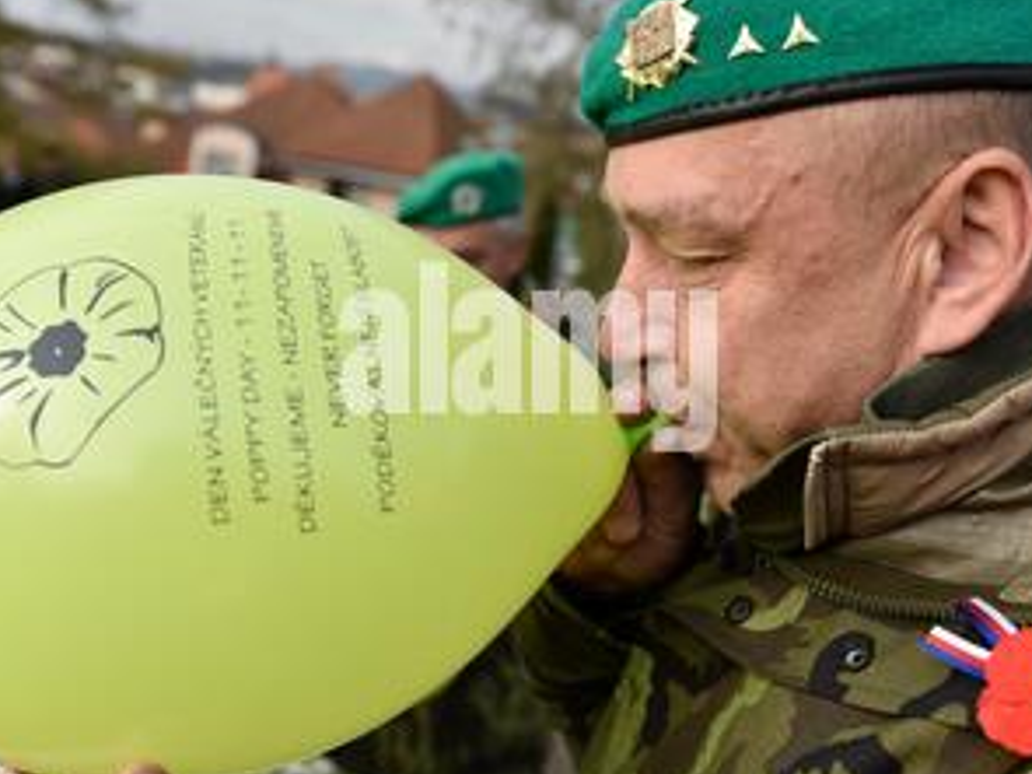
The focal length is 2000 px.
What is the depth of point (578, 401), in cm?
82.1
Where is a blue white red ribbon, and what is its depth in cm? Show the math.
Location: (970, 649)
Edge pixels: (939, 656), (1005, 618)
Span in pixels = sqrt((1005 - 939)^2 + (656 - 618)^2) = 76 px
True span ≈ 2.9 cm
Distance = focal length * true span / span in pixels = 2000 * 2.9 / 76 = 76.3 cm
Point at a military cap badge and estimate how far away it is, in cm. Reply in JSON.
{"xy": [659, 43], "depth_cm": 81.1}
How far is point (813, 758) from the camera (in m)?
0.789
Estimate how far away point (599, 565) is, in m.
0.931
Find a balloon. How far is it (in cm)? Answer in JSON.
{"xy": [183, 481], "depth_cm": 72.5}
